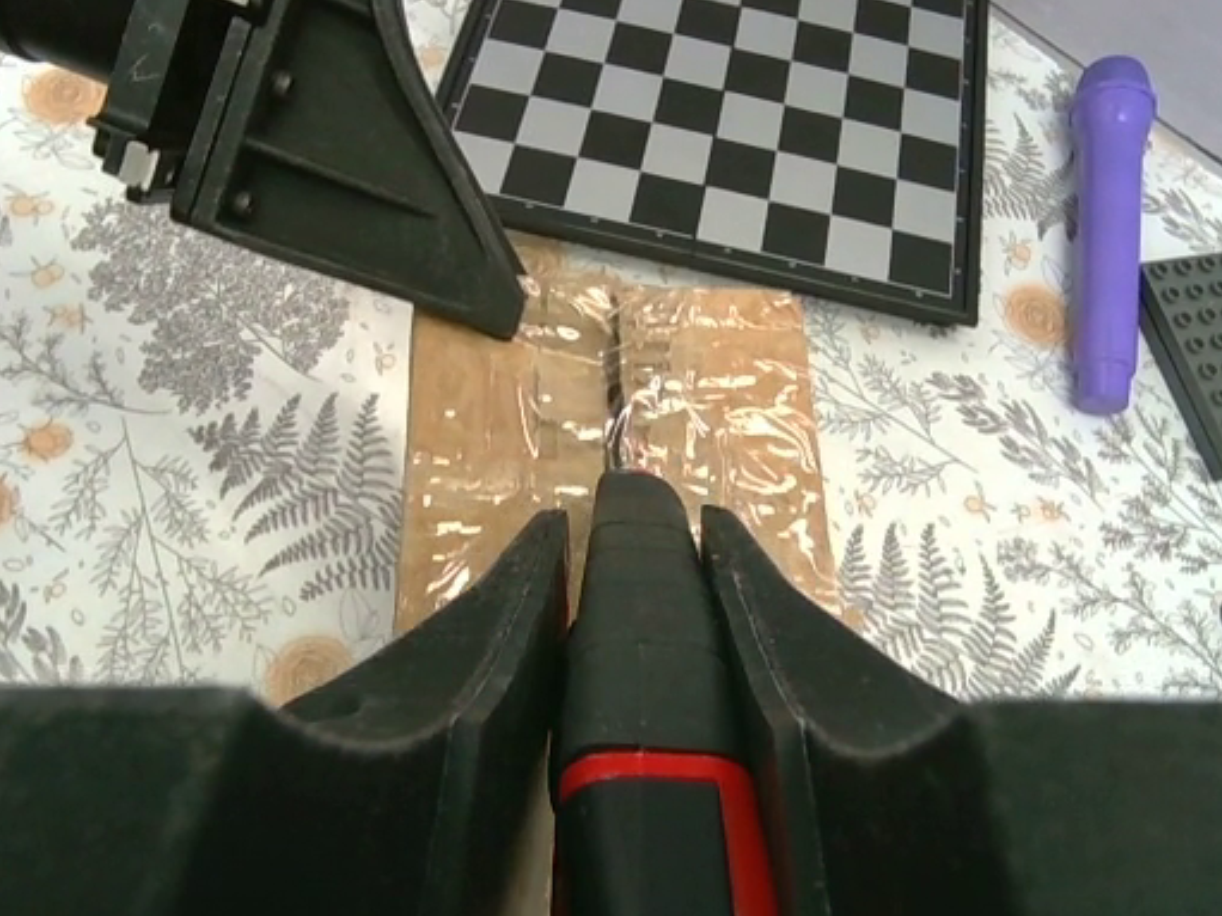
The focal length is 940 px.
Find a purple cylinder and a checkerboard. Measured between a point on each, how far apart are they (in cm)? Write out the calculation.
Purple cylinder: at (1113, 111), depth ≈ 55.2 cm
Checkerboard: at (716, 70), depth ≈ 55.5 cm
Offset in the image plane ≈ 23.6 cm
Depth offset = 55.5 - 55.2 = 0.3 cm
Straight-line distance = sqrt(offset in the image plane^2 + depth offset^2) = sqrt(23.6^2 + 0.3^2) = 23.6 cm
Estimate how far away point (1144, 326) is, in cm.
53.3
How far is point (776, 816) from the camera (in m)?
0.068
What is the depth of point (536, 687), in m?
0.100
